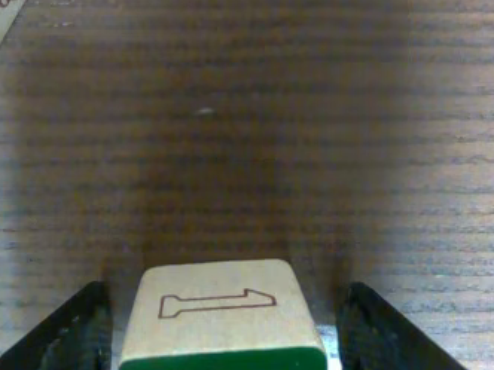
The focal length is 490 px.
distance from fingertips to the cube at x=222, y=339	2.6 cm.
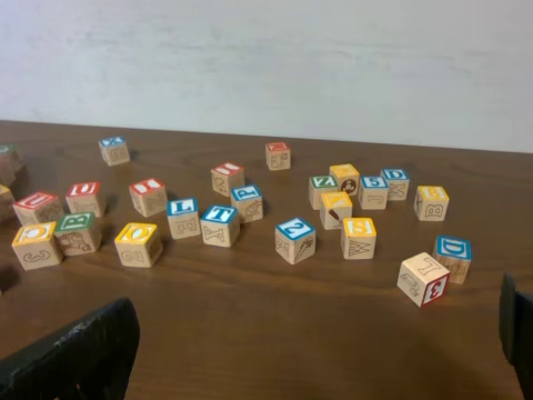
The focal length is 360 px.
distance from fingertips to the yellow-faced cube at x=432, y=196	34.2 cm.
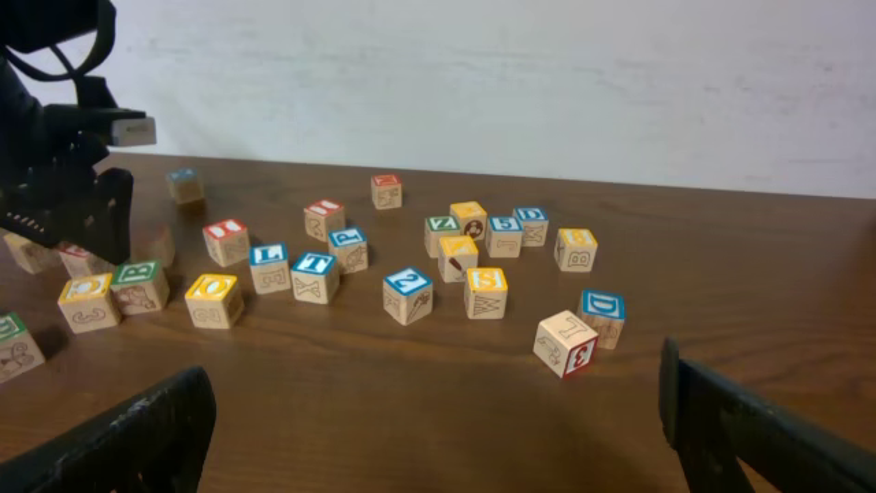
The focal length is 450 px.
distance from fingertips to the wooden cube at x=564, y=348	22.7 cm.
